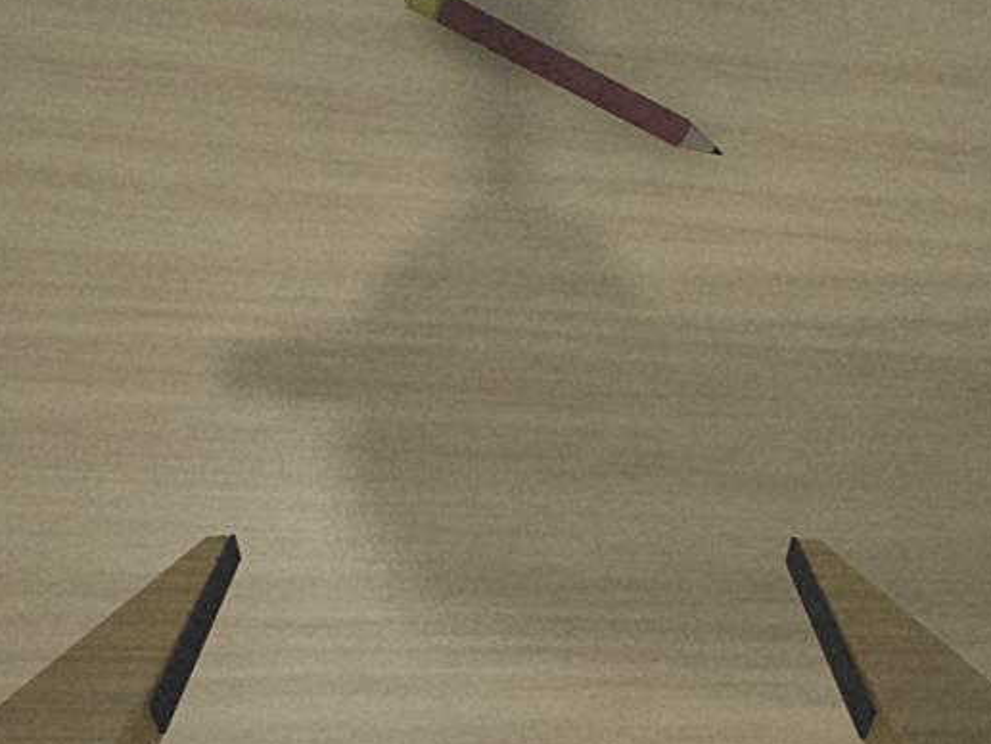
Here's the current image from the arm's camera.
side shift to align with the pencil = Right: 0.010 meters
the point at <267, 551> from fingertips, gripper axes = Left: 0.061 meters, then down: 0.058 meters, then forward: 0.056 meters
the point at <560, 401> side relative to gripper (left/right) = Right
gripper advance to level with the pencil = 0.111 meters
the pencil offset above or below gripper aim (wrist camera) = Up: 0.047 meters
